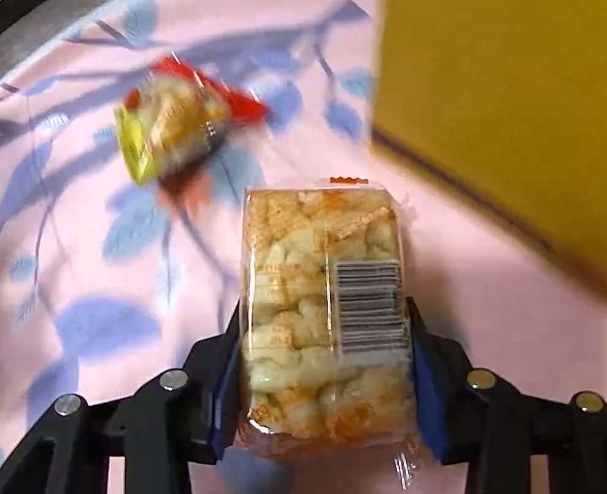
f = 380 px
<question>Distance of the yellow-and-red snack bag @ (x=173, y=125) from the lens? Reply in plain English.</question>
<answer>From where the picture was taken, the yellow-and-red snack bag @ (x=173, y=125) is about 13.9 cm away.</answer>
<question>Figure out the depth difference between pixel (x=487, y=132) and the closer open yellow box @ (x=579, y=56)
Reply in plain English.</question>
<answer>Depth-wise, pixel (x=487, y=132) exceeds the open yellow box @ (x=579, y=56) by 4.2 cm.</answer>
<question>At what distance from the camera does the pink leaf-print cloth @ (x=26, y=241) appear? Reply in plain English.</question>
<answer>The distance between the lens and the pink leaf-print cloth @ (x=26, y=241) is 14.9 cm.</answer>
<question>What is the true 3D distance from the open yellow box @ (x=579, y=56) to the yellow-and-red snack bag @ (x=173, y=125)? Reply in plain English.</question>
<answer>Taking depth into account, the open yellow box @ (x=579, y=56) and the yellow-and-red snack bag @ (x=173, y=125) are 13.9 cm apart.</answer>
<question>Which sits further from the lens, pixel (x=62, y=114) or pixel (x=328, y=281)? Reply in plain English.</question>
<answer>Of pixel (x=328, y=281) and pixel (x=62, y=114), the more remote from the camera is pixel (x=62, y=114).</answer>
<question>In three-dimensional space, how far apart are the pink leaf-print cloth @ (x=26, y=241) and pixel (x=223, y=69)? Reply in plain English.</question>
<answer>The 3D distance between the pink leaf-print cloth @ (x=26, y=241) and pixel (x=223, y=69) comes to 13.9 cm.</answer>
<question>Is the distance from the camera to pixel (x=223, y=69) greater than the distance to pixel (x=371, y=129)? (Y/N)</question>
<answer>Y</answer>
